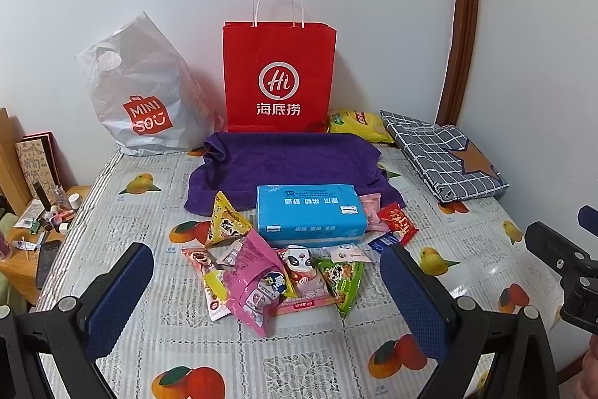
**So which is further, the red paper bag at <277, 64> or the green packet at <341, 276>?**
red paper bag

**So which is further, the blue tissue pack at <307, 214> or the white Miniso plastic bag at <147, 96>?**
white Miniso plastic bag

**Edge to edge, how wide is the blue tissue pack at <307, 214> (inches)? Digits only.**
3.7

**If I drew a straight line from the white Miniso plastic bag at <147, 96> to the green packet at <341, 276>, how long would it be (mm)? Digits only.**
464

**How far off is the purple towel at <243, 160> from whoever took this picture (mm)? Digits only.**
569

